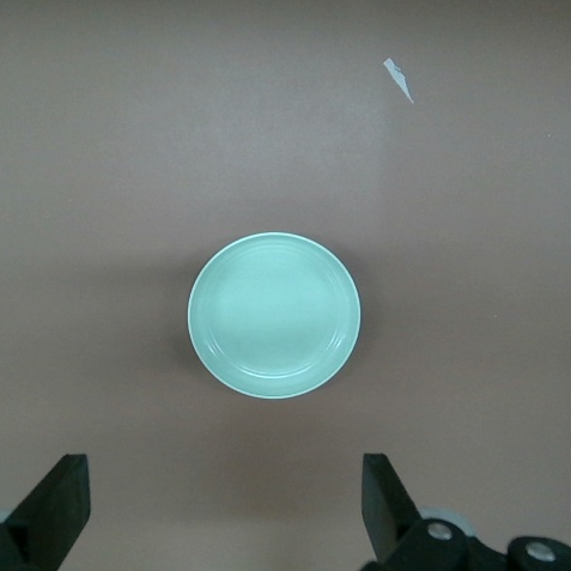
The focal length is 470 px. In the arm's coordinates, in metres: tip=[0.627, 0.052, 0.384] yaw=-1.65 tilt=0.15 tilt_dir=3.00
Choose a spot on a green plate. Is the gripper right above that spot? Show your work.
Green plate: pixel (272, 301)
Spot straight below the gripper: (249, 265)
Error right in the image ≈ 0.025 m
Error up in the image ≈ -0.043 m
Image right, in the arm's axes = (cos(yaw), sin(yaw)) = (cos(-1.65), sin(-1.65)) = (-0.079, -0.997)
Image up, in the arm's axes = (-sin(yaw), cos(yaw)) = (0.997, -0.079)
Move = error right × image right + error up × image up = 0.025 × (-0.079, -0.997) + (-0.043) × (0.997, -0.079) = (-0.045, -0.022) m
Target = tip + move = (0.627, 0.052) + (-0.045, -0.022) = (0.582, 0.030) m
Distance to move = √((-0.045)² + (-0.022)²) = 0.050 m
Lined up (within 0.02 m)? 0.050 ≥ 0.02, so no
